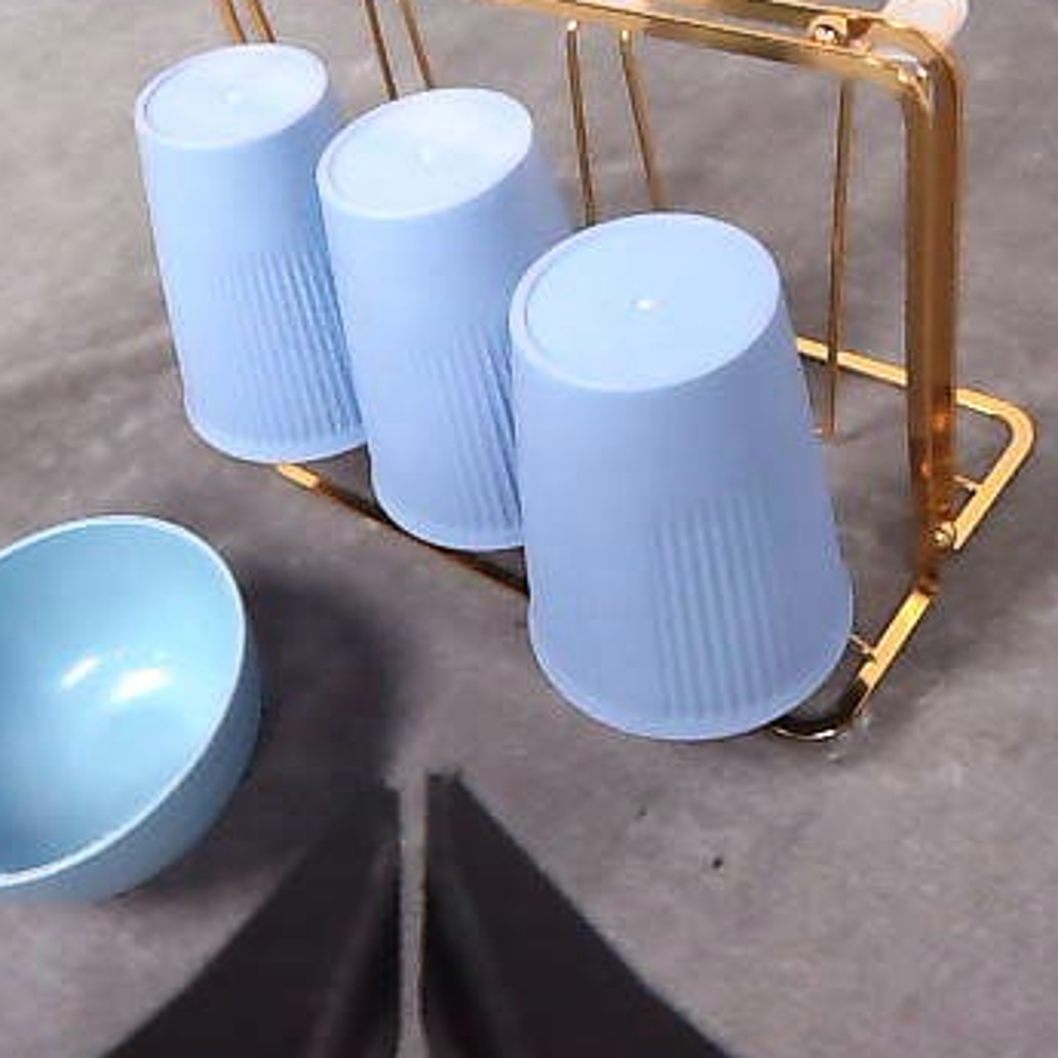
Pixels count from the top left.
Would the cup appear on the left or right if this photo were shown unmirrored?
right

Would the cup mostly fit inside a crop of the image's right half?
yes

